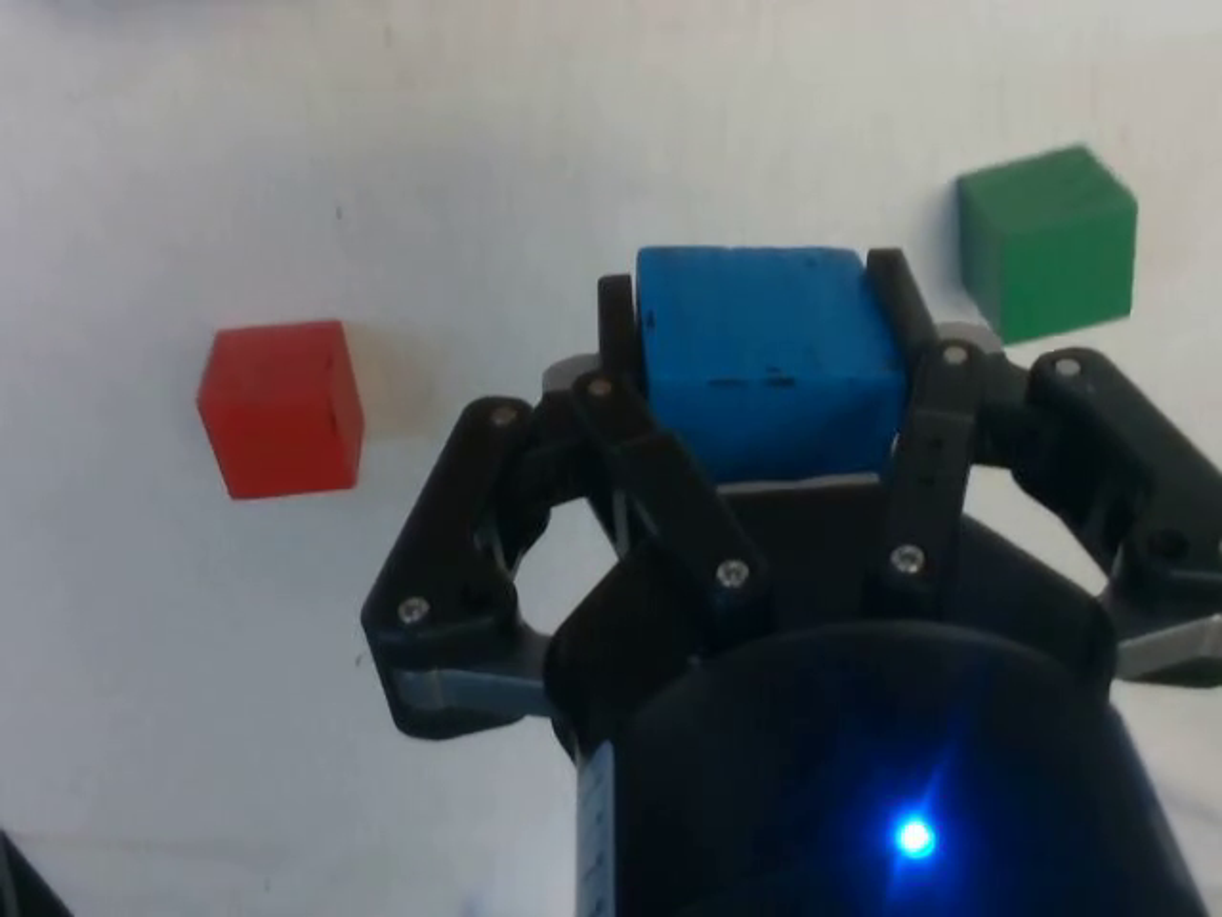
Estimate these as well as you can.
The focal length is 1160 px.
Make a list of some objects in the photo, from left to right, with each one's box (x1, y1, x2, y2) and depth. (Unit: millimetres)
- red cube: [197, 321, 365, 499], 431 mm
- green cube: [959, 147, 1138, 344], 423 mm

